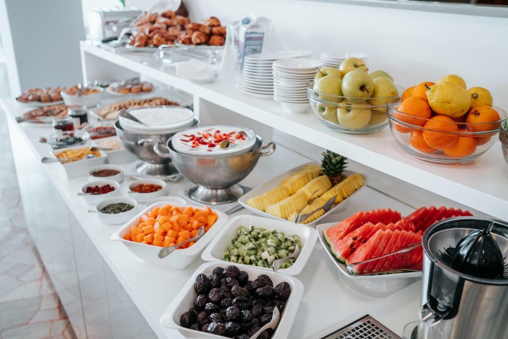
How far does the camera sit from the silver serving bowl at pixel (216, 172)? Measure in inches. 82.0in
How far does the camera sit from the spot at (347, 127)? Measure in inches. 70.0in
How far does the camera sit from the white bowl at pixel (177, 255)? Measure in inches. 69.8in
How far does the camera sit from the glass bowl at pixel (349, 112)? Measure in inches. 68.9in
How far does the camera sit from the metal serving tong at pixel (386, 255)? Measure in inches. 63.6in
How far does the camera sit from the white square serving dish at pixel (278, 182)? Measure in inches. 88.7in
